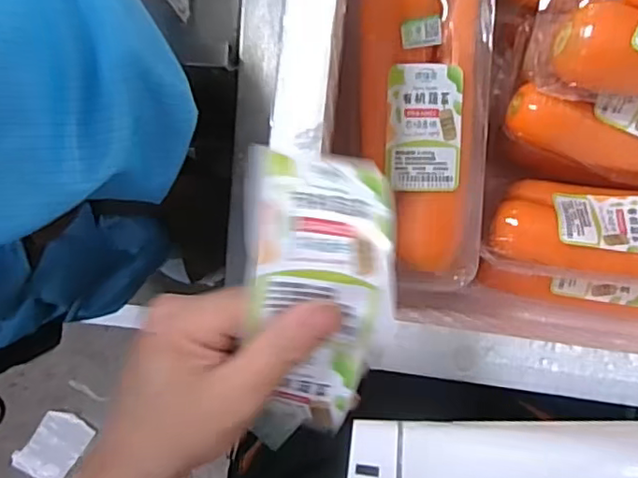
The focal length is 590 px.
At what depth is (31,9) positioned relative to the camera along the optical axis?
0.267m

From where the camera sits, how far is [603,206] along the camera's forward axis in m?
0.453

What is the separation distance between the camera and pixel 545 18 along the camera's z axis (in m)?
0.428

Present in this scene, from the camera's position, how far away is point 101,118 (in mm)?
294

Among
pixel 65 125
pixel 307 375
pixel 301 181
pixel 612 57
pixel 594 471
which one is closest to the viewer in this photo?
pixel 594 471

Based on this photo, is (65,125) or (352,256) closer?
(352,256)

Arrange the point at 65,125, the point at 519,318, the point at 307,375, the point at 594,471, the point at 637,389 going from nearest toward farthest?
the point at 594,471 → the point at 307,375 → the point at 65,125 → the point at 637,389 → the point at 519,318

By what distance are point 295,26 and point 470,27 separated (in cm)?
14.1

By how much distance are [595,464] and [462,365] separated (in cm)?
19.5

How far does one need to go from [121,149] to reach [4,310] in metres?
0.233

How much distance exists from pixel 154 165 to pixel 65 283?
217 millimetres

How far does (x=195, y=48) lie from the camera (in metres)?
0.583

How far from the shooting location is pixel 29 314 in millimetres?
487

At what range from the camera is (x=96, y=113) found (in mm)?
293

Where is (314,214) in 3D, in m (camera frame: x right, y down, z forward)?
(-0.002, -0.009, 0.225)

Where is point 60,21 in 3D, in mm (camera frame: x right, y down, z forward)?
(-117, -98, 277)

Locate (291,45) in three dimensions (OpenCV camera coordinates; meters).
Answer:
(-0.015, -0.102, 0.325)

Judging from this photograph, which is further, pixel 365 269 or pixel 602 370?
pixel 602 370

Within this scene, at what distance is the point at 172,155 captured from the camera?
35.1 cm

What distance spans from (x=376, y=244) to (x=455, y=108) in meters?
0.196

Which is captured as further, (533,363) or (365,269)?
(533,363)

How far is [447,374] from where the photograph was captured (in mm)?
321

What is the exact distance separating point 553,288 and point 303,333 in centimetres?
32.2
